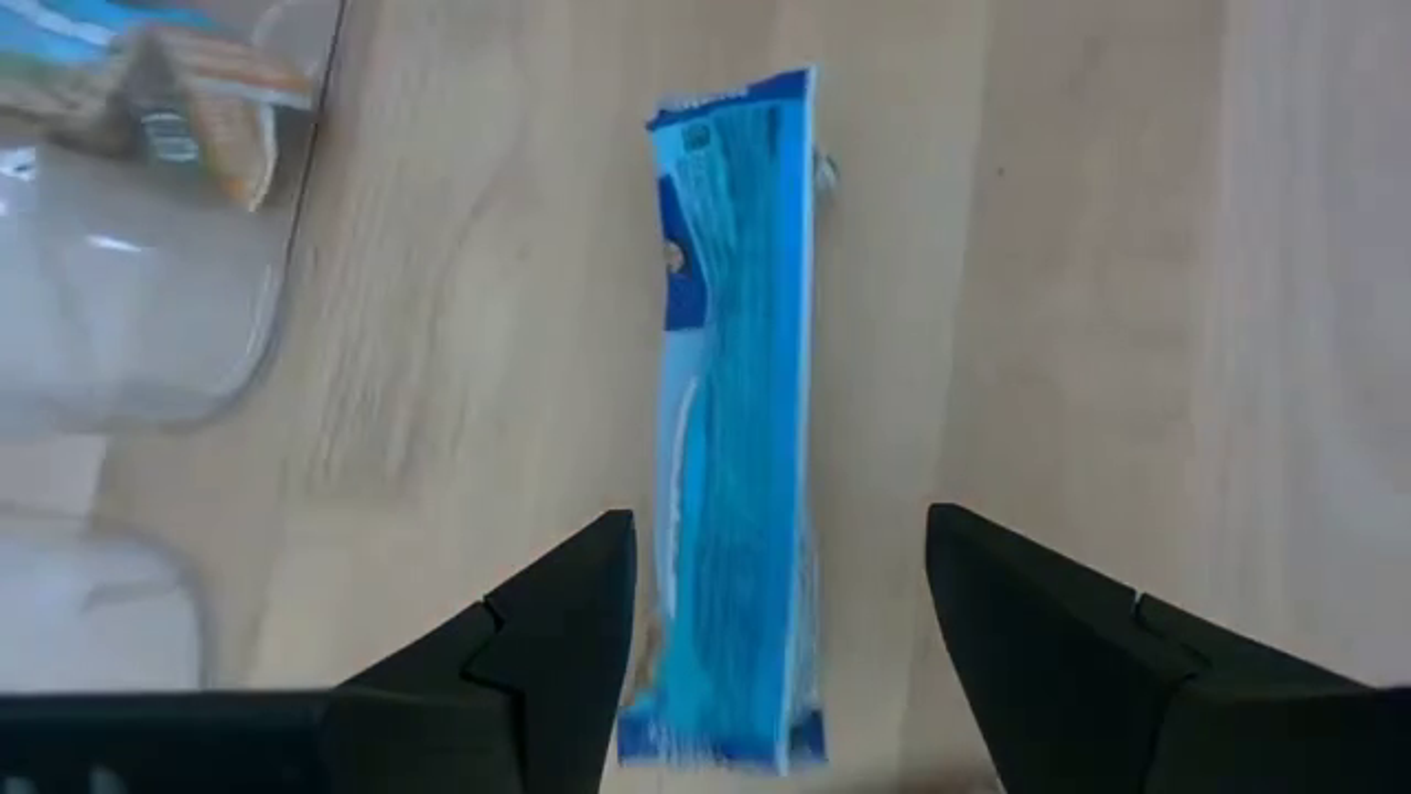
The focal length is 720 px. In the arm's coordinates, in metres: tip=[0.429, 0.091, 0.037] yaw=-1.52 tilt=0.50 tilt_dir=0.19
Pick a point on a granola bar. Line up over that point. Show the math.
Granola bar: at (739, 420)
Going straight down, the gripper lands at: (776, 525)
Error right in the image ≈ -0.006 m
Error up in the image ≈ 0.019 m
Image right, in the arm's axes = (cos(yaw), sin(yaw)) = (cos(-1.52), sin(-1.52)) = (0.051, -0.999)
Image up, in the arm's axes = (-sin(yaw), cos(yaw)) = (0.999, 0.051)
Move = error right × image right + error up × image up = -0.006 × (0.051, -0.999) + 0.019 × (0.999, 0.051) = (0.019, 0.007) m
New position = tip + move = (0.429, 0.091) + (0.019, 0.007) = (0.448, 0.098) m
Length of the move = √(0.019² + 0.007²) = 0.02025 m
Lined up to begin with (within 0.02 m)? 0.02025 ≥ 0.02, so no
